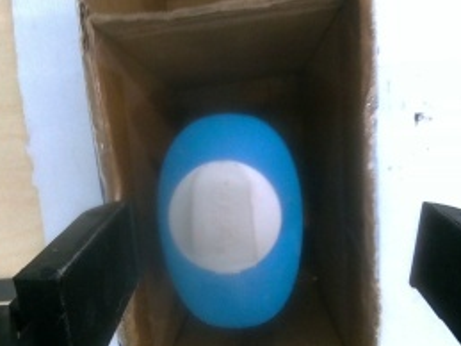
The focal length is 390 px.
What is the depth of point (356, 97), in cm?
13.8
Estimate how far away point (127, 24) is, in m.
0.134
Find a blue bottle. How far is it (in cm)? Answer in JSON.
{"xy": [230, 232], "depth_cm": 10.7}
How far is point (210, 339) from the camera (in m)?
0.206
